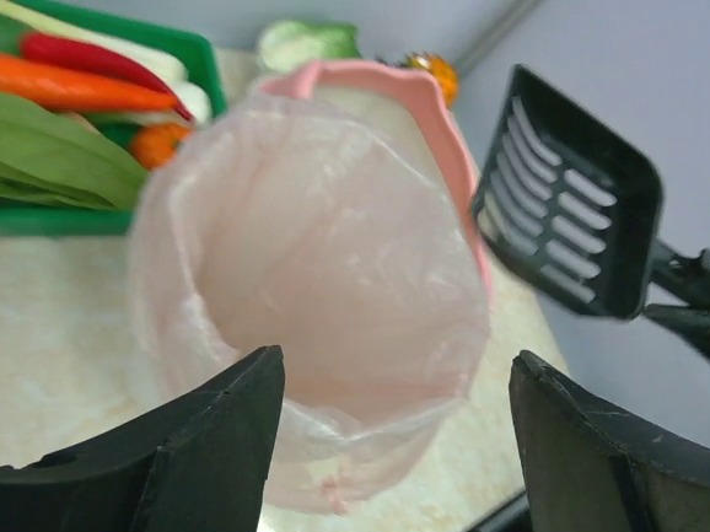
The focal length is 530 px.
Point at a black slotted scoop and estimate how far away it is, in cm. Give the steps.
Pixel: (569, 189)
Endpoints: (490, 149), (652, 265)
Size in pixels = √((652 - 490)² + (265 - 149)²) = 199 px
True size ≈ 10.5 cm
Distance = focal length × true size / size in pixels = 530 × 10.5 / 199 = 28.0 cm
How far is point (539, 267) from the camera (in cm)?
24.9
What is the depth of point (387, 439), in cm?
31.1
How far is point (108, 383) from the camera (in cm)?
48.6
